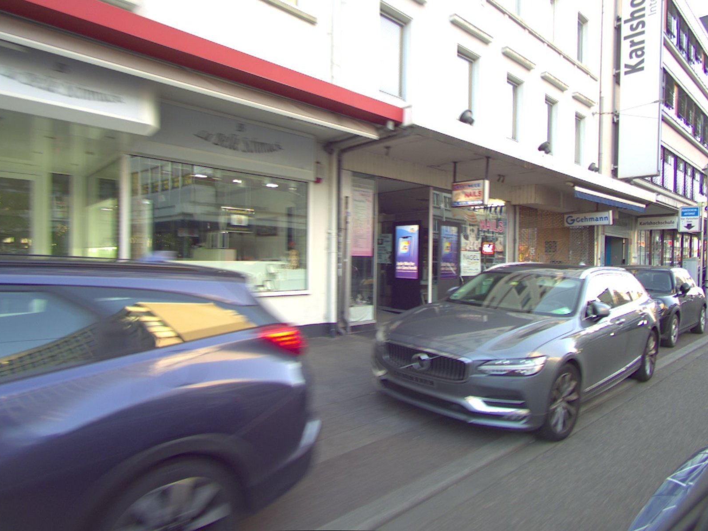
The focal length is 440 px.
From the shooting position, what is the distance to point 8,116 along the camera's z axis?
4.08m

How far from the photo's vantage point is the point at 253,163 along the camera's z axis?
21.6 ft

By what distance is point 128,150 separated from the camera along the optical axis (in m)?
5.45

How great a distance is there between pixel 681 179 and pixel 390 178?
74.2 feet

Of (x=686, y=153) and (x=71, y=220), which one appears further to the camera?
(x=686, y=153)

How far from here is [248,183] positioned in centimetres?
780

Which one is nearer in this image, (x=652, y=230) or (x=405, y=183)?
(x=405, y=183)

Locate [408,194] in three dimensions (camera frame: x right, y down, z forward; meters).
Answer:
(1.39, -1.79, 11.50)

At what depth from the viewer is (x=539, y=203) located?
12.6 meters

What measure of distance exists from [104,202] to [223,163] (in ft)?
36.1

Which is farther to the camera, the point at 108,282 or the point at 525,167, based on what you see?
the point at 525,167

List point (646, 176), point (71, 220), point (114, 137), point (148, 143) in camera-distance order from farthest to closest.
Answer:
1. point (646, 176)
2. point (71, 220)
3. point (148, 143)
4. point (114, 137)

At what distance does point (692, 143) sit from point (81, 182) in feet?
103

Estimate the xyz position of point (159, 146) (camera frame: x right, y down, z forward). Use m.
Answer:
(-2.55, -1.50, 5.60)

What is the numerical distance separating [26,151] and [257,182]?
3346mm

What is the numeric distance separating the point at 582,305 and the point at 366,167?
4913 millimetres

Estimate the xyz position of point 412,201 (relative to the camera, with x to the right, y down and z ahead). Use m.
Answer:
(1.70, -1.81, 13.00)

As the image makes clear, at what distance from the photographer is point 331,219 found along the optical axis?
7866mm

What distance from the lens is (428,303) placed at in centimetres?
511

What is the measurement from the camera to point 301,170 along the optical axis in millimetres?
7149

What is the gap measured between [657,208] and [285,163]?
17.5 metres

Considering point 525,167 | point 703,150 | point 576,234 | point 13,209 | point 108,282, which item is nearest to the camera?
point 108,282

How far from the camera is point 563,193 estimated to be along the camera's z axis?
12760 millimetres
